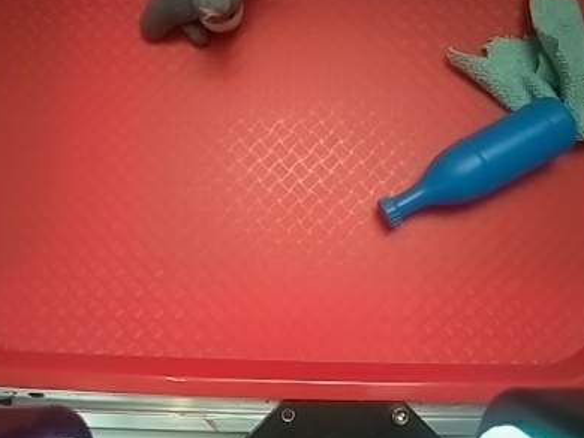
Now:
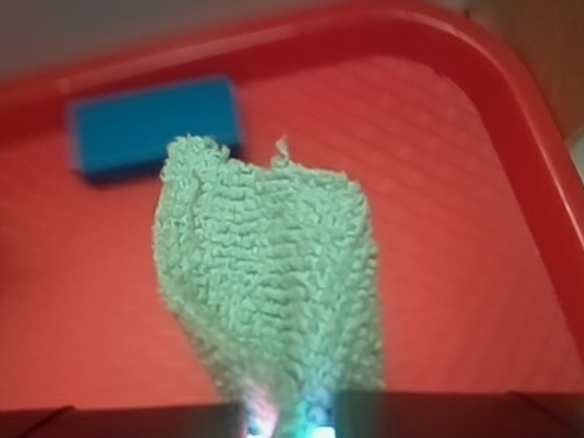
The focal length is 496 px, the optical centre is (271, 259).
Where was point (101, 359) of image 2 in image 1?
[333, 62]
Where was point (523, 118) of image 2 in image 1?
out of view
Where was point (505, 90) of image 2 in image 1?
out of view
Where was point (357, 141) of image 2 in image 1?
out of view
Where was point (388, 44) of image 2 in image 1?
out of view
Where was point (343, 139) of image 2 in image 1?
out of view
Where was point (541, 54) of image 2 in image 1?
out of view
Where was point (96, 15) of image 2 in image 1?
out of view
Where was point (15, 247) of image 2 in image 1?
out of view
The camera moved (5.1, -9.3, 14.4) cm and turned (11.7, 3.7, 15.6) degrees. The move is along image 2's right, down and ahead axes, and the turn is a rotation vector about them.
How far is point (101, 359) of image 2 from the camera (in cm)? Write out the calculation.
In image 1: (333, 62)
Lens distortion: small
Corrected for the turn = (333, 62) rotated by (-11.7, -3.7, -15.6) degrees = (260, 167)
Parallax in y = 167 - 359 = -192 px
Pixels from centre = 167 - 259 = -92 px
Depth = (focal length * move down - pixels from centre * move ahead) / parallax = (496 * (-9.3) - (-92) * 14.4) / (-192) = (-4612.8 - (-1324.8)) / (-192) = -3288 / (-192) = 17.1 cm
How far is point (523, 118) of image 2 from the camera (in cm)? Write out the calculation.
In image 1: out of view, so can't triangulate
Depth by eye ≈ 18.0 cm
